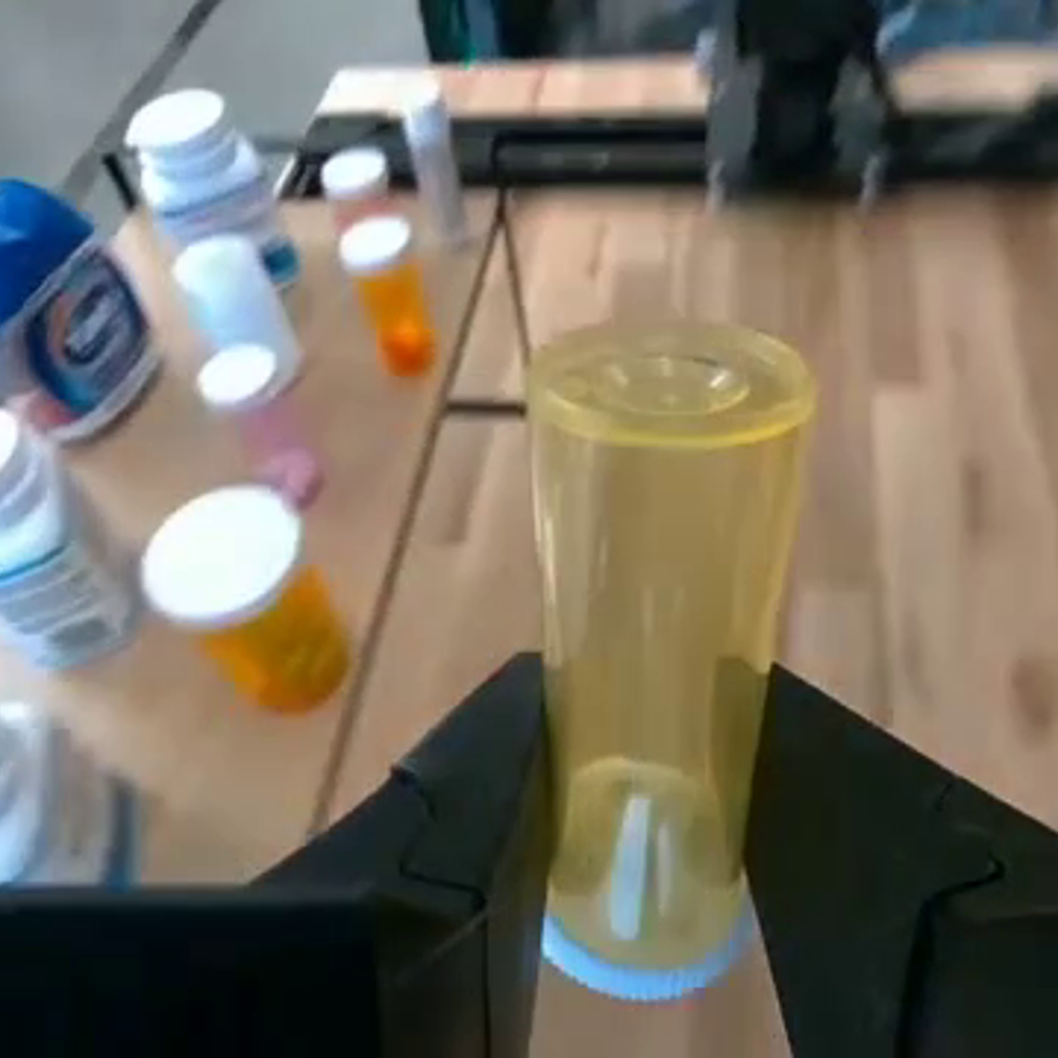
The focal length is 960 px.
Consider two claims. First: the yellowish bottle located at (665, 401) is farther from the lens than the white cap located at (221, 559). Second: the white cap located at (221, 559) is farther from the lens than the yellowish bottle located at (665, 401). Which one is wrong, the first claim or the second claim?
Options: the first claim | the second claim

the first claim

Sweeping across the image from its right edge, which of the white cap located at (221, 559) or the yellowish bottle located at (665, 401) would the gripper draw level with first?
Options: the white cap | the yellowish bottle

the yellowish bottle

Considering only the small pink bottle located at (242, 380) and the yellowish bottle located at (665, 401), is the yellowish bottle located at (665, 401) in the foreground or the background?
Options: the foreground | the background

the foreground

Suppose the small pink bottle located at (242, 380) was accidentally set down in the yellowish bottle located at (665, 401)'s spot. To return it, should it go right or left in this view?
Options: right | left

left

